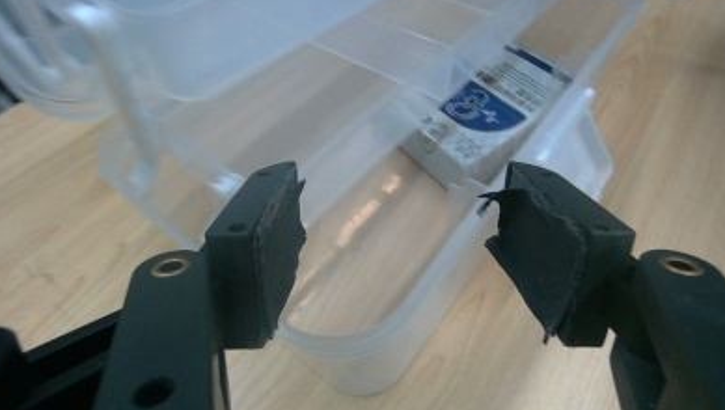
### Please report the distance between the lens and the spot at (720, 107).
12.9 inches.

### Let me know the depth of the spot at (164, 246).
11.6 inches.

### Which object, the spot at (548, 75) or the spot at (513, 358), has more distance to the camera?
The spot at (548, 75).

